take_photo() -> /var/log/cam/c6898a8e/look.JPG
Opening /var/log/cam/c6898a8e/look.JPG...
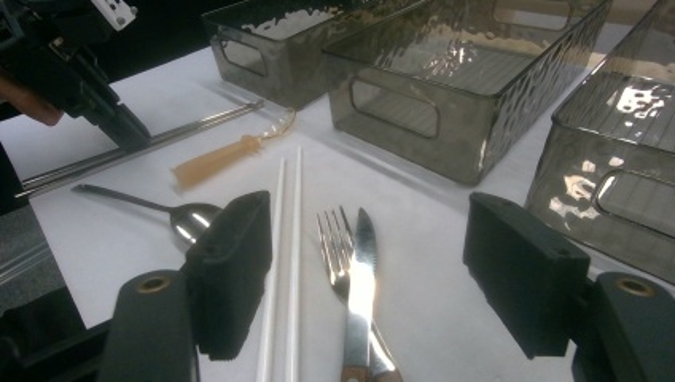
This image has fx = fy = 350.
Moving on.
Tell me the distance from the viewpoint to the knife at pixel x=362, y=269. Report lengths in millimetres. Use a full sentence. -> Looking through the camera, the knife at pixel x=362, y=269 is about 209 millimeters away.
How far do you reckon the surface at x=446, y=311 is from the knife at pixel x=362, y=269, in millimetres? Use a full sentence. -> As the crow flies, the surface at x=446, y=311 to the knife at pixel x=362, y=269 is 53 millimeters.
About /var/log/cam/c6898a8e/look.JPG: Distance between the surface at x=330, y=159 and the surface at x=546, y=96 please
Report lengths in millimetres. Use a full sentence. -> The distance of the surface at x=330, y=159 from the surface at x=546, y=96 is about 197 millimeters.
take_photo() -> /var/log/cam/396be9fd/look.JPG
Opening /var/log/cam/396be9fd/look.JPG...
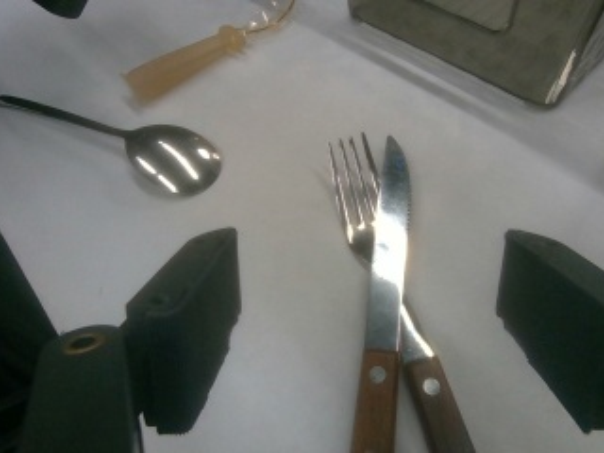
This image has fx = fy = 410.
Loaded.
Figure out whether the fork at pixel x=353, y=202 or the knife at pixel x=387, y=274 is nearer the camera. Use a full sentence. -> Depth-wise, of the knife at pixel x=387, y=274 and the fork at pixel x=353, y=202, the nearer is the knife.
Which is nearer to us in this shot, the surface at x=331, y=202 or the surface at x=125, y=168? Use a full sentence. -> In the comparison between the surface at x=331, y=202 and the surface at x=125, y=168, the closer to the camera is the surface at x=331, y=202.
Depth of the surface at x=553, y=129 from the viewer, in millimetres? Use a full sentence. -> The scene depth at the surface at x=553, y=129 is 201 millimeters.
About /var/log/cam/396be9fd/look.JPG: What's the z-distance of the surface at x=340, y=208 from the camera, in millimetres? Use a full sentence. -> In camera coordinates, the surface at x=340, y=208 has a depth of 196 millimeters.
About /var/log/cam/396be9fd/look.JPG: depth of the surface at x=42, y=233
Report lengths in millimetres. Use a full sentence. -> The scene depth at the surface at x=42, y=233 is 217 millimeters.
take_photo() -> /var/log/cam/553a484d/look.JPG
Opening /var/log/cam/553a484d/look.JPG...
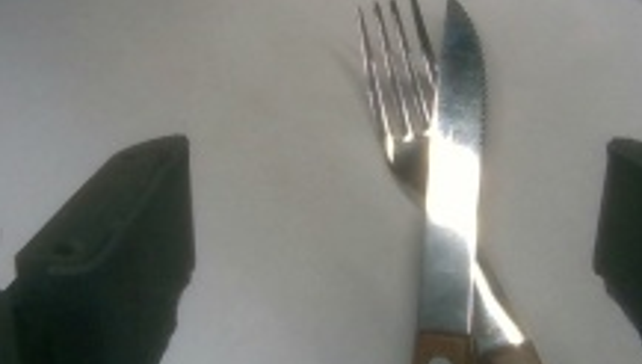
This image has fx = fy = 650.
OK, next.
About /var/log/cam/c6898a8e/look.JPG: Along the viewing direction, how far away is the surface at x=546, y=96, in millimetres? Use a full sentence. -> From where the picture was taken, the surface at x=546, y=96 is about 300 millimeters away.
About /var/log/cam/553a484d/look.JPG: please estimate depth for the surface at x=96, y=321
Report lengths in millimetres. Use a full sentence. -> Looking through the camera, the surface at x=96, y=321 is about 67 millimeters away.
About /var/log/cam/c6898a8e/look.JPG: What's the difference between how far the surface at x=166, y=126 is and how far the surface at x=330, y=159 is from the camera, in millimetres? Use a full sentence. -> The range offset of the surface at x=166, y=126 beyond the surface at x=330, y=159 is 70 millimeters.
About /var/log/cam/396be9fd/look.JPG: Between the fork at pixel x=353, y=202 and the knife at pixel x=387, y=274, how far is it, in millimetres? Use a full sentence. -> From the knife at pixel x=387, y=274 to the fork at pixel x=353, y=202 it is 44 millimeters.
